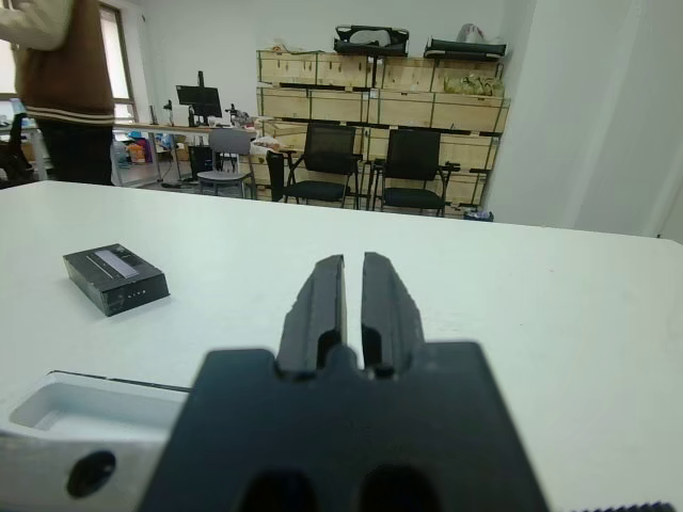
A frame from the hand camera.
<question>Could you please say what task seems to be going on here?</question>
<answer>Unclear; the gripper is over a white table</answer>
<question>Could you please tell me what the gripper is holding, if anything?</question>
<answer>Nothing</answer>
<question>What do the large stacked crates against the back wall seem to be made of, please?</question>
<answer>The large stacked crates seem to be made of wood.</answer>
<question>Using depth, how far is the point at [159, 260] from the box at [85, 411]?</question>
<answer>Just about 0.26 meters.</answer>
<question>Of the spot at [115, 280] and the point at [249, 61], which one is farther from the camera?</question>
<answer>Farther: the point at [249, 61]</answer>
